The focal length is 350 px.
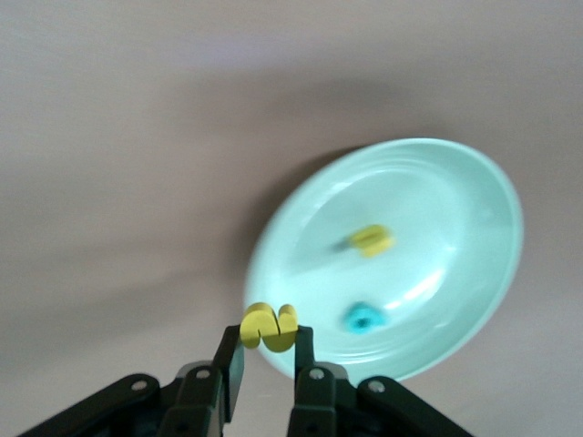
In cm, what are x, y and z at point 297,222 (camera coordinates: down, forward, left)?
(0.2, 22.4, -0.2)

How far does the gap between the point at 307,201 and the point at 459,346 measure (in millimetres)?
184

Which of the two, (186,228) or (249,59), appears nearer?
(249,59)

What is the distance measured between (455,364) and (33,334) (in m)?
0.348

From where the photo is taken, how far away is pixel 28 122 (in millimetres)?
179

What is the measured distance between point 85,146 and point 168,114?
0.048m

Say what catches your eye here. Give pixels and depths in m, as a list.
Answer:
- green plate (455, 209): 0.252 m

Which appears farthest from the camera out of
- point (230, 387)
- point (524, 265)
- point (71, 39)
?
point (524, 265)

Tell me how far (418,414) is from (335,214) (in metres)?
0.148

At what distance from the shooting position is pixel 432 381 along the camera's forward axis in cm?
33.8

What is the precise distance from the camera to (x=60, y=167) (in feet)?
0.626

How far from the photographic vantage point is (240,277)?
243 millimetres

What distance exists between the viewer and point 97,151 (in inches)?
7.56

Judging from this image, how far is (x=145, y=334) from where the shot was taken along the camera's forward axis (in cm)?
24.6

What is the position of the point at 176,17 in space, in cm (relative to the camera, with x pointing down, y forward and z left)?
(-10.2, 17.5, 5.9)

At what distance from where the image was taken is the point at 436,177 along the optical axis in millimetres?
236

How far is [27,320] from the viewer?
222 millimetres

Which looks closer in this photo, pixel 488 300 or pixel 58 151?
pixel 58 151
